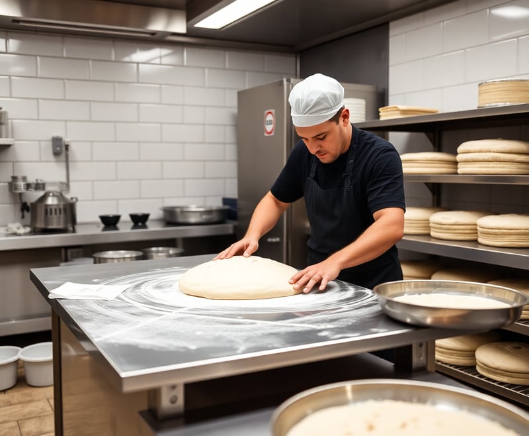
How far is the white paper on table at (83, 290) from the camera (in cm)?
178.1
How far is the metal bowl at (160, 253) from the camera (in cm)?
399.0
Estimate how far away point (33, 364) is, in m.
3.41
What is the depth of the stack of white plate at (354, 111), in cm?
375.0
